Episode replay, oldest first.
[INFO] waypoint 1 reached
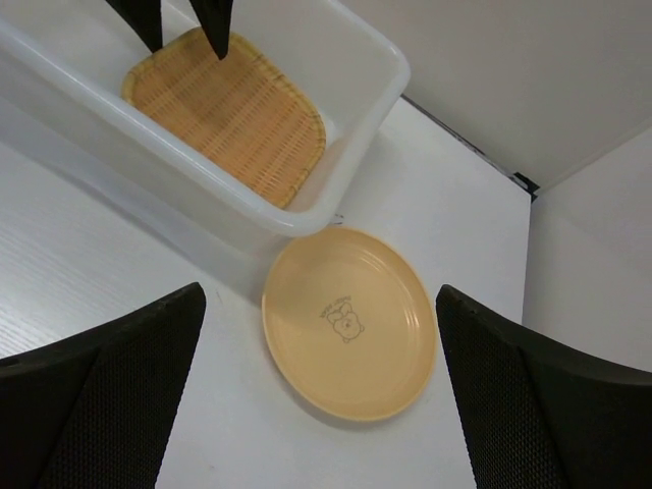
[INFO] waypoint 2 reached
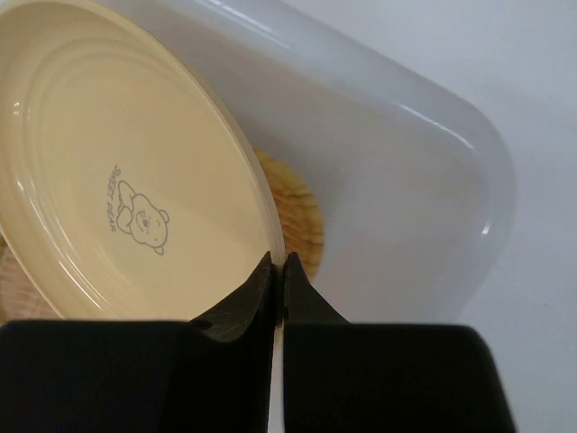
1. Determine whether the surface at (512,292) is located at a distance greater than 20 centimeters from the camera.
Yes.
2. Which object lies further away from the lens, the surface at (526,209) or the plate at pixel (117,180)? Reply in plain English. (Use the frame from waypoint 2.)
The surface at (526,209) is further away.
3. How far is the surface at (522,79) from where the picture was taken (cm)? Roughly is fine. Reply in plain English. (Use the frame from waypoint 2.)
Close to 25 centimeters.
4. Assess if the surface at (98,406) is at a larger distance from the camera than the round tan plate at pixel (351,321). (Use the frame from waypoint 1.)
No.
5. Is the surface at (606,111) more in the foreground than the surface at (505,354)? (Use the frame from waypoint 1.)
No.
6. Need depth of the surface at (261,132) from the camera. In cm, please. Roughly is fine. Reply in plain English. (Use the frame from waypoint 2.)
Roughly 23 centimeters.
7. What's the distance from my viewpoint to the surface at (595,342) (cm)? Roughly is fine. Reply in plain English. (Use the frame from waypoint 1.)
Depth: 47 centimeters.
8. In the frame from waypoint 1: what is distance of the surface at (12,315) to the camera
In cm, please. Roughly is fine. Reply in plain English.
Approximately 29 centimeters.
